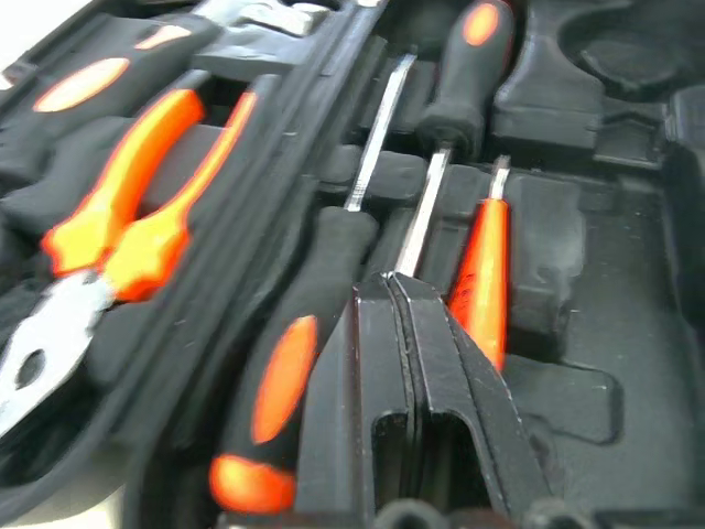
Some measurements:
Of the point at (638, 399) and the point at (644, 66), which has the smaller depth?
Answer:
The point at (638, 399).
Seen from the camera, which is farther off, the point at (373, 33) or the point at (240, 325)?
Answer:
The point at (373, 33).
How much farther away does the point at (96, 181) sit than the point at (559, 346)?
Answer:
Around 3 cm.
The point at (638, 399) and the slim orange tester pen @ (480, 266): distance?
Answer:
Around 5 cm.
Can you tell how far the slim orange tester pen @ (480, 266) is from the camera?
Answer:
Around 11 cm.
